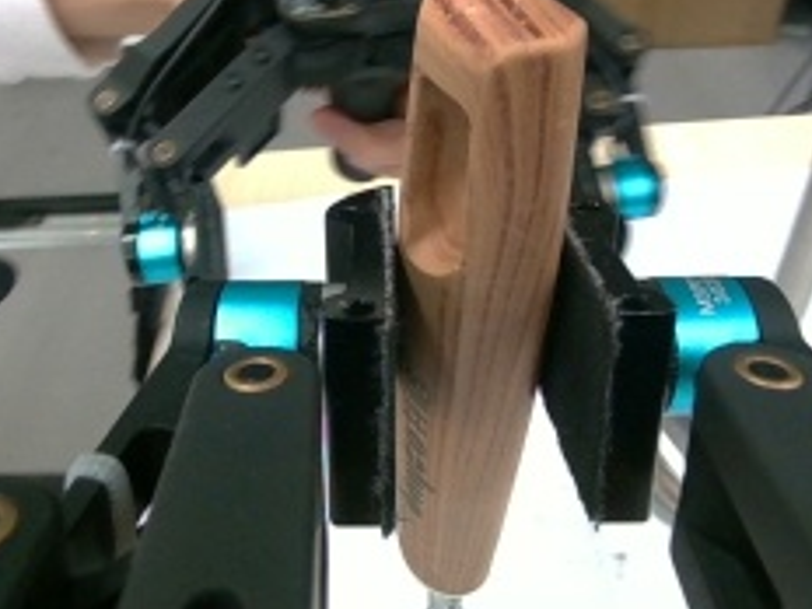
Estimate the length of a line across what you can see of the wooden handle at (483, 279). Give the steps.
Actual size ≈ 1.6 cm
Edges: (407, 271), (550, 287)
Apparent size = sqrt((550 - 407)^2 + (287 - 271)^2) = 144 px
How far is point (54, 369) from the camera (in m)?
1.296
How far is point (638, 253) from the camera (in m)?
0.539
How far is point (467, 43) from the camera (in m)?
0.074
